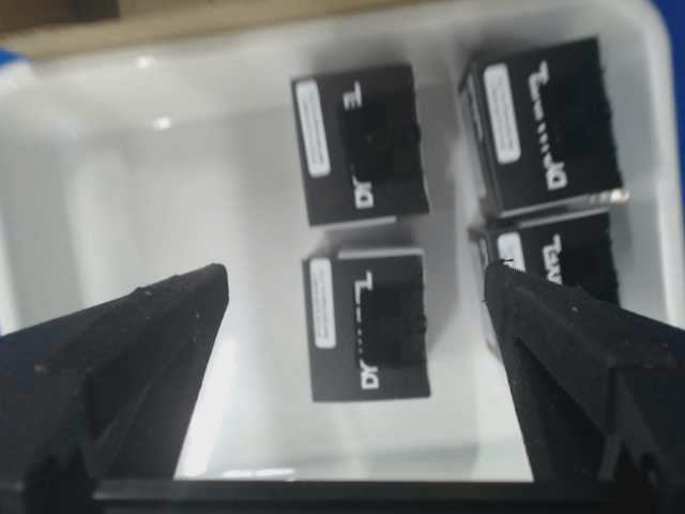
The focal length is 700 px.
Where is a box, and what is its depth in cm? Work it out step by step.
Location: (536, 104)
Endpoints: (526, 52), (553, 204)
Apparent size = √((553 − 526)² + (204 − 52)²) = 154 px
Actual size ≈ 5.8 cm
Distance from the camera = focal length × actual size ÷ apparent size = 700 × 5.8 ÷ 154 = 26.4 cm
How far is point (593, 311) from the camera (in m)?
0.115
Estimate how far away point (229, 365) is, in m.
0.335
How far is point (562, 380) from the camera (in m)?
0.117
